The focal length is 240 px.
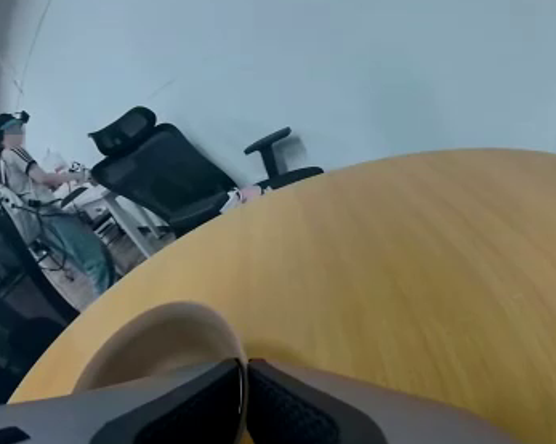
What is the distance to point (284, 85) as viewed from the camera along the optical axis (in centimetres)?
93.0

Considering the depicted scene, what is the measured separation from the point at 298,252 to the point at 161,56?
129.4 cm

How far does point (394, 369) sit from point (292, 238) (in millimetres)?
168

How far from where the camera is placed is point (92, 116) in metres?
1.45

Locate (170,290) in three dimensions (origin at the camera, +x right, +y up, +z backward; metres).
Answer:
(-0.127, -0.082, -0.264)

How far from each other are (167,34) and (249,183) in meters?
0.86

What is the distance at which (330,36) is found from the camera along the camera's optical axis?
751mm

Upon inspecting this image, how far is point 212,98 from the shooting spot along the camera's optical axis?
107.8 cm

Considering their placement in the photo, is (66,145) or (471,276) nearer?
(471,276)

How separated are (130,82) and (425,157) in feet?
5.03

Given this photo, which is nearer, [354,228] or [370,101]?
[354,228]

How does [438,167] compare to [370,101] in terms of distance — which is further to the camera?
[370,101]

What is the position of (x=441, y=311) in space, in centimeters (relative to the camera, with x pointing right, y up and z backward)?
(11.7, -6.1, -15.1)

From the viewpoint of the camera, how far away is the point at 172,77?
1.07m

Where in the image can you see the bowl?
(141, 340)

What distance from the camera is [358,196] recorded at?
293 millimetres

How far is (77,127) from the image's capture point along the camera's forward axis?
1.59m

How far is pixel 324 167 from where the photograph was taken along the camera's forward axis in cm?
109.7
